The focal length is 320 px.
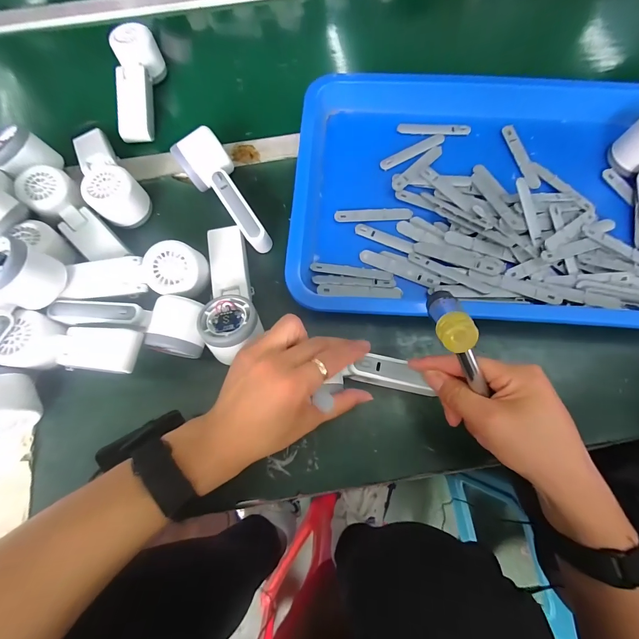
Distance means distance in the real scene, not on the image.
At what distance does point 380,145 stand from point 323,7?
2.086 feet

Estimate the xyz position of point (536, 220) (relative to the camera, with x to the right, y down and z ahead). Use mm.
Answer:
(250, -114, 365)

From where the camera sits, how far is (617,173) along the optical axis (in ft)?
1.30

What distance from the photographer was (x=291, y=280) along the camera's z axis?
1.109 feet

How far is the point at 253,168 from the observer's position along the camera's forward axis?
421mm

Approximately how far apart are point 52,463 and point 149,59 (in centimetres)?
54.5

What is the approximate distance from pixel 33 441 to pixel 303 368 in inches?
12.73

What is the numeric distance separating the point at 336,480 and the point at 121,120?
0.54 metres

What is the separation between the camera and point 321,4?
0.77m

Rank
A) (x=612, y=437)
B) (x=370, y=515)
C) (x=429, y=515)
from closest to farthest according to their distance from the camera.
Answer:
(x=612, y=437), (x=370, y=515), (x=429, y=515)

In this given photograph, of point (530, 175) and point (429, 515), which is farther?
point (429, 515)

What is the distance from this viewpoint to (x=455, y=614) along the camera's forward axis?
318 mm

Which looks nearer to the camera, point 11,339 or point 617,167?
point 11,339

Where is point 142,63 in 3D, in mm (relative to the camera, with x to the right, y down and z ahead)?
(-252, -365, 450)

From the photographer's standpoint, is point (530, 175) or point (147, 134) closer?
point (530, 175)

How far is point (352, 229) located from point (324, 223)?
0.04 meters

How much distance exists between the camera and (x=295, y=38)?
31.67 inches

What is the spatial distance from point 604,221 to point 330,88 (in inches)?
14.86

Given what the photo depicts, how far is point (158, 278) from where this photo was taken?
0.33 m

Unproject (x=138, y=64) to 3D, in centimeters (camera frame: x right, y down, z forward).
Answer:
(-25.6, -36.1, 44.8)

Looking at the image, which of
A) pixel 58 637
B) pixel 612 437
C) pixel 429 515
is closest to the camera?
pixel 58 637

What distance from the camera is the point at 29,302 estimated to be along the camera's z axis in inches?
12.71

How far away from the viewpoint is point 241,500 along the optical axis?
311 millimetres
